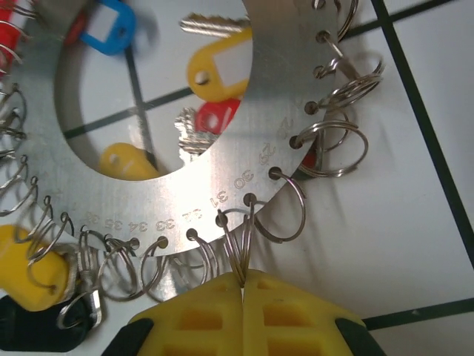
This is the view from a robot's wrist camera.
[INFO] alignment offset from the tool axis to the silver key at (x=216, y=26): Left: 1.1 cm, up: 7.6 cm
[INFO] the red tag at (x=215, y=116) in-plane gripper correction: Left: 1.1 cm, up: 4.4 cm
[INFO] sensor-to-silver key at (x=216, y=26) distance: 11.8 cm
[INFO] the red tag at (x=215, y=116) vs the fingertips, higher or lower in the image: Higher
